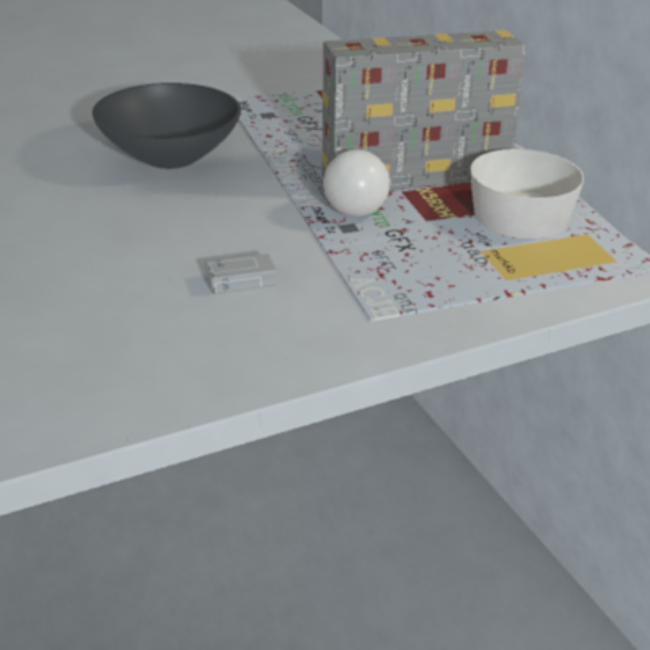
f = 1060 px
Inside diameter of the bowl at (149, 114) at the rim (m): 0.14
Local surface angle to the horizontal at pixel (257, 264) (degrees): 1
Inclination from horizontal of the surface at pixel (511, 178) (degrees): 79
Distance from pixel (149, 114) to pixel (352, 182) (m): 0.28
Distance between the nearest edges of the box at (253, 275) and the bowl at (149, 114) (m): 0.17
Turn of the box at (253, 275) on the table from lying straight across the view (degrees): 16
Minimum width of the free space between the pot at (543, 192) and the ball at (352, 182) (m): 0.08
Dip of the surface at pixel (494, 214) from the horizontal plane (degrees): 79
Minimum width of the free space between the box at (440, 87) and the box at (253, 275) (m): 0.14
